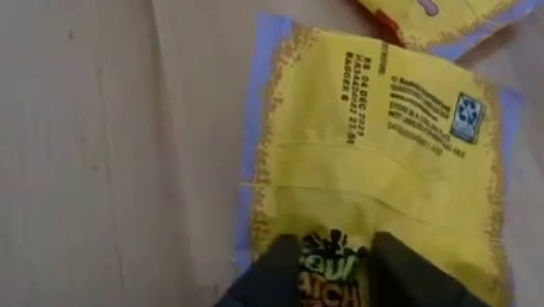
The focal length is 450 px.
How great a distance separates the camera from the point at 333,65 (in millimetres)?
115

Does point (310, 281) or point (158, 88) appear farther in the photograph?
point (158, 88)

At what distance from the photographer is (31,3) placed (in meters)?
0.132

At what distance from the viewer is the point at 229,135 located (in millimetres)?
124

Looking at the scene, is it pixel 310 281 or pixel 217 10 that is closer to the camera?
pixel 310 281

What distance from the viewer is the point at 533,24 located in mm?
175

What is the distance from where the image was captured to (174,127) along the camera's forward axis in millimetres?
122

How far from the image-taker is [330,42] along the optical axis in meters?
0.119

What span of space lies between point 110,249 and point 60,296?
14 mm

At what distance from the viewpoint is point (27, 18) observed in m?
0.129

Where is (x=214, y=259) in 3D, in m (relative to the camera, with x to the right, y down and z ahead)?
(-0.014, 0.025, 0.107)

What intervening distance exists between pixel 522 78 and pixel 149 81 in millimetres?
127

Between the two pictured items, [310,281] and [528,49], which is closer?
[310,281]

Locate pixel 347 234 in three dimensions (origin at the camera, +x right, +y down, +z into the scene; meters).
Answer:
(0.017, 0.018, 0.098)

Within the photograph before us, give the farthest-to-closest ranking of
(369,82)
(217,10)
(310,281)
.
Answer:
(217,10) → (369,82) → (310,281)

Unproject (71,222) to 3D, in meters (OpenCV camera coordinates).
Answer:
(-0.047, 0.016, 0.105)

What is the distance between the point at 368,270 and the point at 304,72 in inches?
2.04

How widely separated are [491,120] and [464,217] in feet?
0.117

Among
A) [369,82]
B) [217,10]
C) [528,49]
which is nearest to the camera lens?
[369,82]

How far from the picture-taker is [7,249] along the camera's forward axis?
99 mm

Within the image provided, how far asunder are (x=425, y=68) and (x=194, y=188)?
6.9cm

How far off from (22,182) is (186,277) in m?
0.045

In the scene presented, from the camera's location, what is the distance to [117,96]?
0.123 meters
